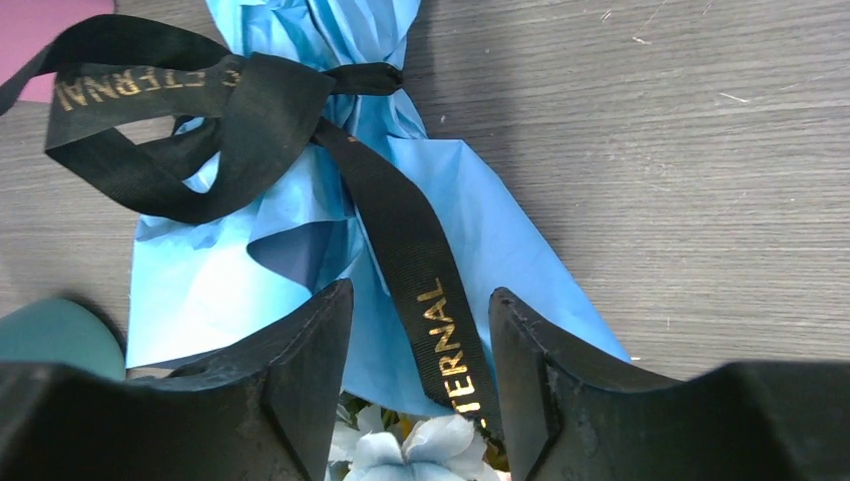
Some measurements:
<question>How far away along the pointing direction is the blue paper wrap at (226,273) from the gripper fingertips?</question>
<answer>16 millimetres</answer>
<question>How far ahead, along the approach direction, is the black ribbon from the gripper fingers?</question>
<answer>47 millimetres</answer>
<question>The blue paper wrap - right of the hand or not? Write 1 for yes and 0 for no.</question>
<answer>0</answer>
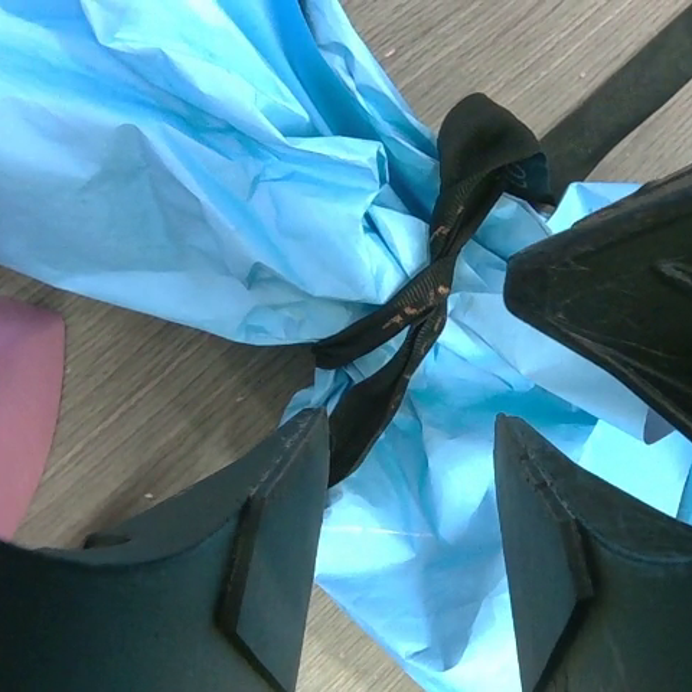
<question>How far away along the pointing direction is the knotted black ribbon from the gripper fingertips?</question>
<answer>45 millimetres</answer>
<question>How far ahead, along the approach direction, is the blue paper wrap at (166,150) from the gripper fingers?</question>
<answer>36 millimetres</answer>
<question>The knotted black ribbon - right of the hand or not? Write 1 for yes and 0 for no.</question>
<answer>1</answer>
